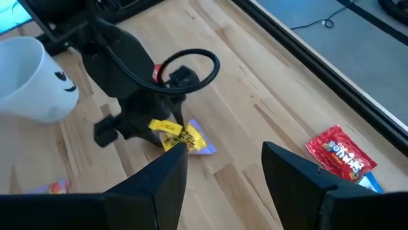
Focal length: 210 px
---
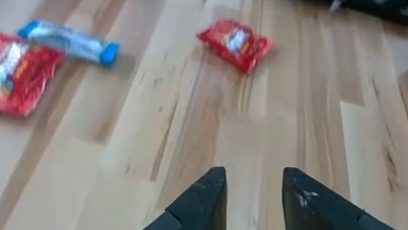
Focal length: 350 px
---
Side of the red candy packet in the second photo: left.
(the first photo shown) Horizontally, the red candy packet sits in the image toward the right.
